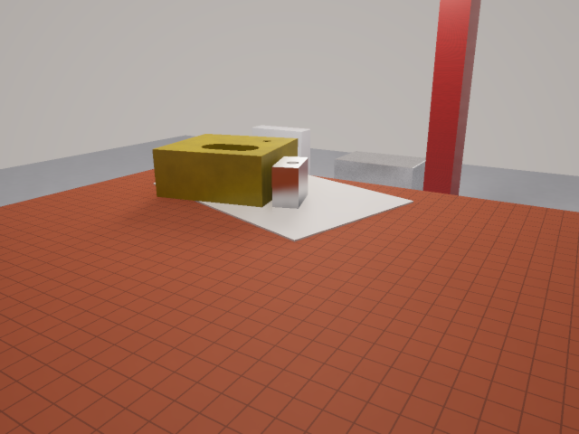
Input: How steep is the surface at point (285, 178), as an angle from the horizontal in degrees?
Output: around 90 degrees
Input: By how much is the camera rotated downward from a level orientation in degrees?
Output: around 18 degrees
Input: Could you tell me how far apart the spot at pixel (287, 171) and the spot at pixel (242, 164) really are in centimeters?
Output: around 7 centimetres
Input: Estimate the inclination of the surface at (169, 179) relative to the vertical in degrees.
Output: around 0 degrees
